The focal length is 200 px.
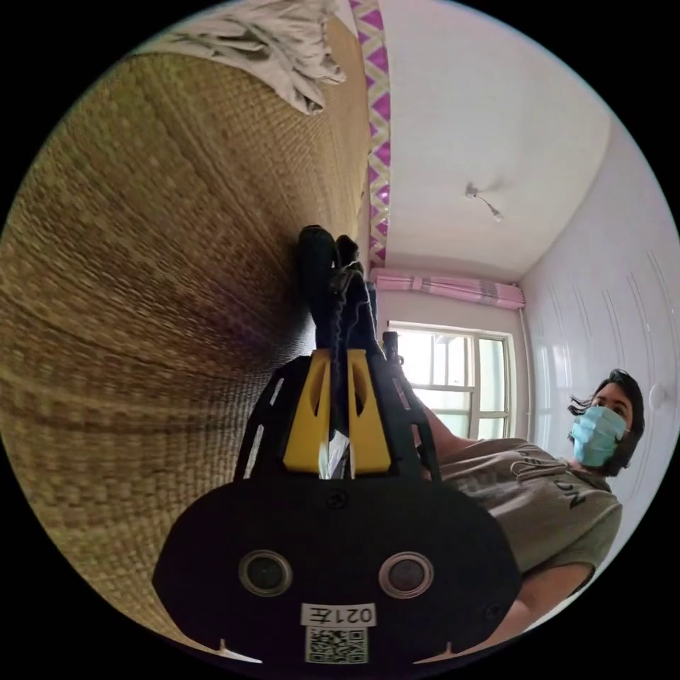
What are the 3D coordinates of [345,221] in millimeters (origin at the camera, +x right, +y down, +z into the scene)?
(11, -449, 630)

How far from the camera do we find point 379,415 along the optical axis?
0.263 feet

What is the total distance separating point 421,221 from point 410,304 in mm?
1242

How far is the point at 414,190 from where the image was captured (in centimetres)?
172.4

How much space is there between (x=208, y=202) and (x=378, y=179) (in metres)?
2.313

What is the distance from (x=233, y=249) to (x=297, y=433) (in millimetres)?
167

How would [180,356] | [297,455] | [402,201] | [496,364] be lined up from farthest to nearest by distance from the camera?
[496,364], [402,201], [180,356], [297,455]

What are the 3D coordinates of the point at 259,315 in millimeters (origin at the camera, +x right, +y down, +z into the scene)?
(-93, -36, 212)

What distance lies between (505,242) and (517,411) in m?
2.437

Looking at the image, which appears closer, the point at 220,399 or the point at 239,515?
the point at 239,515

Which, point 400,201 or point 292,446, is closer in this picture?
point 292,446

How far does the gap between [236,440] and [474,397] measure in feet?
10.561

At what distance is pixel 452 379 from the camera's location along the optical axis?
9.310 ft

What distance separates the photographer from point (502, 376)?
262.5cm

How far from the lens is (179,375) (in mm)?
113

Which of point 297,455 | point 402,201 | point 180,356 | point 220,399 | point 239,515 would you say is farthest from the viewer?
point 402,201

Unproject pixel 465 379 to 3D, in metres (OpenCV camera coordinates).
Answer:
(1.914, 0.491, 2.768)

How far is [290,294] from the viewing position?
0.919 feet

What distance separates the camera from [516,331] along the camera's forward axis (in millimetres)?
2563

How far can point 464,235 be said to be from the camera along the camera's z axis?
6.947 feet

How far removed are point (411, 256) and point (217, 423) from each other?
321.3 cm

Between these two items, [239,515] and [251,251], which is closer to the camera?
[239,515]

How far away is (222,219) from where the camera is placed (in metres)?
0.129
